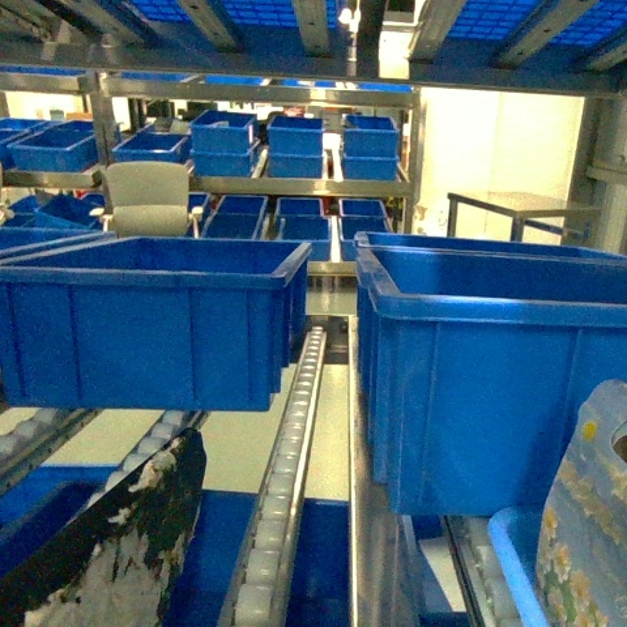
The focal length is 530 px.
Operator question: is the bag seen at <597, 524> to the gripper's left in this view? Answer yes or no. no
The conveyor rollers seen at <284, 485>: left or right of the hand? left
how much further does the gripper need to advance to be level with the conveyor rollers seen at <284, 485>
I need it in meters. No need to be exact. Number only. 0.27
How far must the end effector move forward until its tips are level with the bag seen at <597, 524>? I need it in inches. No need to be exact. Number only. 4
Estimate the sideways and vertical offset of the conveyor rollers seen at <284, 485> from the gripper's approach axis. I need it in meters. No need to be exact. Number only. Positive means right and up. (-0.10, -0.31)
